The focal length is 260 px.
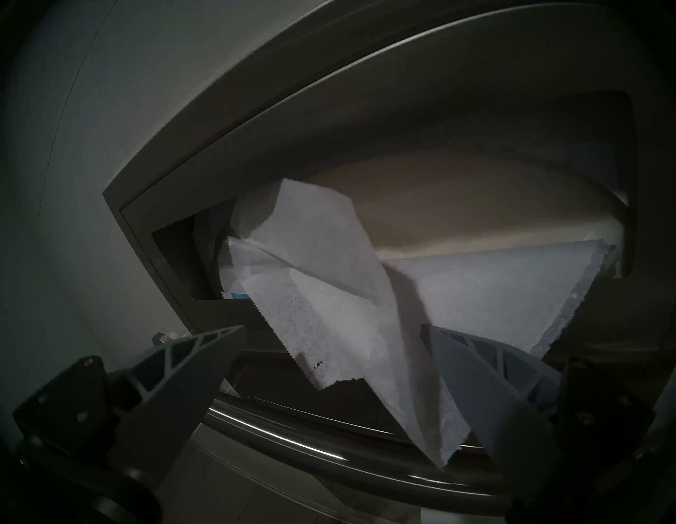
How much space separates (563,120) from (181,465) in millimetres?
1721

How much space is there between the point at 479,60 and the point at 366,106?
4.4cm

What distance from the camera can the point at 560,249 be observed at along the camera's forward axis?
0.366 ft

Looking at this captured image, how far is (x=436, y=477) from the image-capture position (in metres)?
0.128

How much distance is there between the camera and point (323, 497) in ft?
1.924

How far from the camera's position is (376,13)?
7.8cm

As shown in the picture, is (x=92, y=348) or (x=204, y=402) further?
(x=92, y=348)

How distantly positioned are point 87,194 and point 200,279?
0.189m

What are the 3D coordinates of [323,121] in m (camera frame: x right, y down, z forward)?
(-0.005, -0.060, 0.108)

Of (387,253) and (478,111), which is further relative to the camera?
(387,253)

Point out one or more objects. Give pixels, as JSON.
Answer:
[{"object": "toilet seat cover", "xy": [329, 293]}]

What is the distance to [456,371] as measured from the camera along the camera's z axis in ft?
0.283

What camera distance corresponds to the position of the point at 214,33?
0.358 ft

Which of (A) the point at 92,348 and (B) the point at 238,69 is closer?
(B) the point at 238,69

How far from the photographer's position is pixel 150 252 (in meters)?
0.236

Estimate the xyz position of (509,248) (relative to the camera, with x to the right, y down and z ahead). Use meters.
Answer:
(0.091, -0.006, 0.125)

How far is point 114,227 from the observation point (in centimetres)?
26.3

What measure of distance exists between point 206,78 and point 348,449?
245 mm
